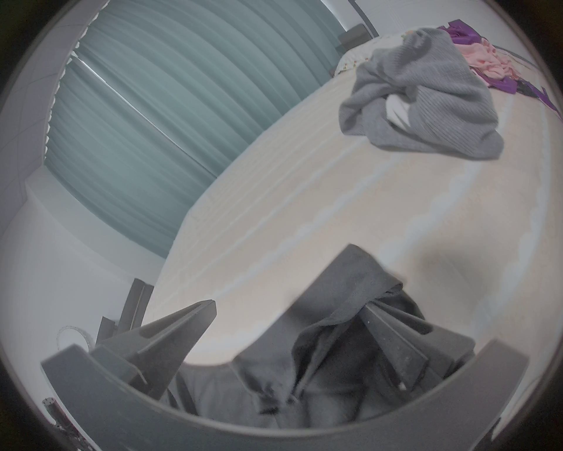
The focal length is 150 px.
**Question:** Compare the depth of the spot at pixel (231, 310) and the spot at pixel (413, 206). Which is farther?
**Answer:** That's the spot at pixel (231, 310).

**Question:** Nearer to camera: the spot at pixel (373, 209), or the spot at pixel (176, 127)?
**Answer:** The spot at pixel (373, 209) is in front.

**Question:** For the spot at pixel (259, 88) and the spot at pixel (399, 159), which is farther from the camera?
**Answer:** The spot at pixel (259, 88) is further.

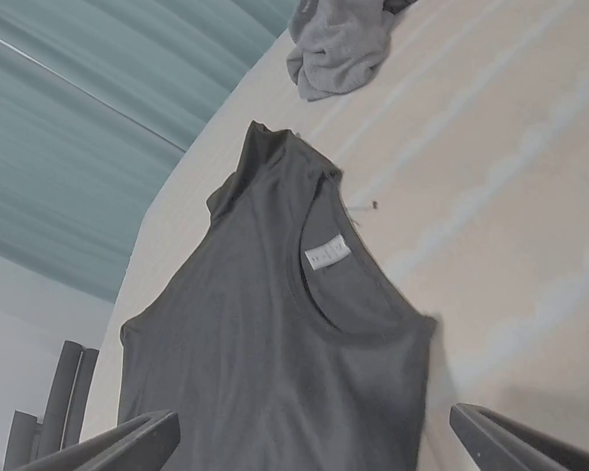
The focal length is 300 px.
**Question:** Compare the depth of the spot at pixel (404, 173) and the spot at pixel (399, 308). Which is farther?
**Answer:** That's the spot at pixel (404, 173).

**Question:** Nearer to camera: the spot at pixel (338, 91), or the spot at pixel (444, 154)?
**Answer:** The spot at pixel (444, 154) is in front.

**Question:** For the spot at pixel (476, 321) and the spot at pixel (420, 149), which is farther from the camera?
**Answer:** The spot at pixel (420, 149) is further.

